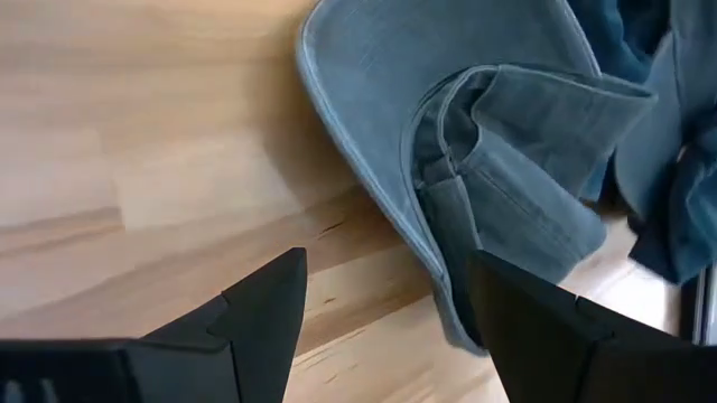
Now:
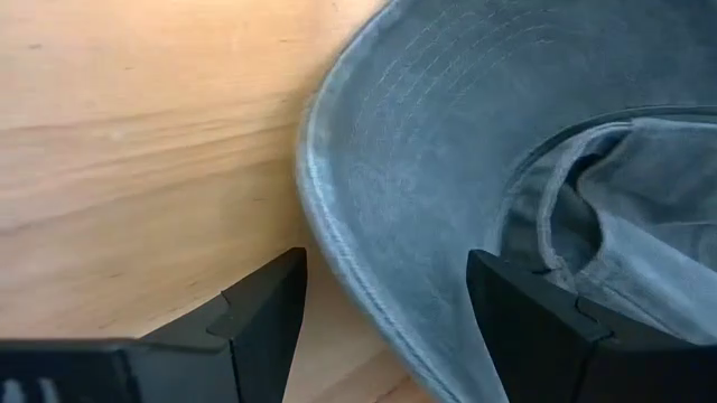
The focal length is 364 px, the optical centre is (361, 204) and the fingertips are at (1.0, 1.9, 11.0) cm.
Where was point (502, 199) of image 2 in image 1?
[418, 109]
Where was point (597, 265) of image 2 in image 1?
[472, 156]
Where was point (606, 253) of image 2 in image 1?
[478, 148]
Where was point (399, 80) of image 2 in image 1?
[358, 19]
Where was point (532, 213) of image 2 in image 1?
[435, 117]
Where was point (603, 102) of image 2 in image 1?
[482, 54]
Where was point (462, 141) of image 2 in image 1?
[393, 64]
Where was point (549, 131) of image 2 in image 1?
[451, 69]
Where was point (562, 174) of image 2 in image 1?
[452, 92]
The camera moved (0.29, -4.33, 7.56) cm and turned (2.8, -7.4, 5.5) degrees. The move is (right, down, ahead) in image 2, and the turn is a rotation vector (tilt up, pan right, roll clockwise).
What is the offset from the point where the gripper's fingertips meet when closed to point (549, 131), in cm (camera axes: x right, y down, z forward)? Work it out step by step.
Same point in image 1: (451, 69)
Lens distortion: small
With the camera's turn undone = (451, 69) rotated by (-2.8, 7.4, -5.5) degrees = (488, 74)
Parallax in x = 488 - 549 = -61 px
Pixels from centre = 488 - 361 = 127 px
Depth = (focal length * move right - pixels from centre * move ahead) / parallax = (364 * 0.29 - 127 * 7.56) / (-61) = (105.56 - 960.12) / (-61) = -854.56 / (-61) = 14.0 cm
Right of the camera = (x - centre x) * depth / focal length = (549 - 361) * 14.0 / 364 = 7.2 cm
Down from the camera = (y - centre y) * depth / focal length = (131 - 204) * 14.0 / 364 = -2.8 cm
Offset = (right, down, depth) - fingertips = (7.2, -2.8, 14.0) - (1.0, 1.9, 11.0) = (6.2, -4.7, 3.0) cm
Is that point where the fingertips would close? no
